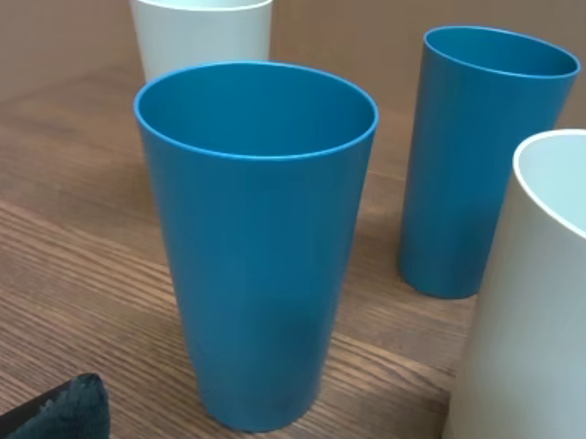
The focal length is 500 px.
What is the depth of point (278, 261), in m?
0.182
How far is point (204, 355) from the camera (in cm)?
22.1
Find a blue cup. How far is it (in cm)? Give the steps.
Position in the image: (258, 128)
Edges: (245, 61), (317, 390)
Apparent size = sqrt((317 - 245)^2 + (390 - 61)^2) = 337 px
Real size: about 16.6 cm
Distance from the camera = focal length * real size / apparent size = 500 * 16.6 / 337 = 24.6 cm
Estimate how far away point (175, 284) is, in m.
0.207
